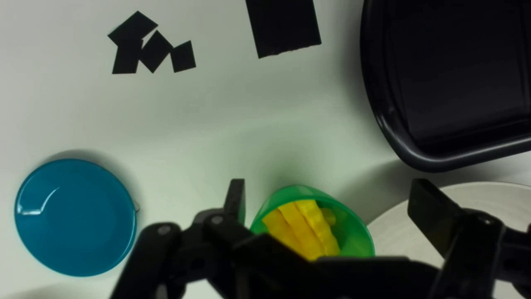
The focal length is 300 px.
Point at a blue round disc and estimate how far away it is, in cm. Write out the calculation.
Position in the image: (76, 218)
Edges: (57, 272), (93, 163)
Size in pixels = √((93 − 57)² + (272 − 163)²) = 115 px
Real size ≈ 9.7 cm
Distance = focal length × real size / size in pixels = 300 × 9.7 / 115 = 25.3 cm
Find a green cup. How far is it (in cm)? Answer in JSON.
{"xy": [352, 226], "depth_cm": 20.0}
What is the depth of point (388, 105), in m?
0.210
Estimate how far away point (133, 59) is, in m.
0.236
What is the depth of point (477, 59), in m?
0.233
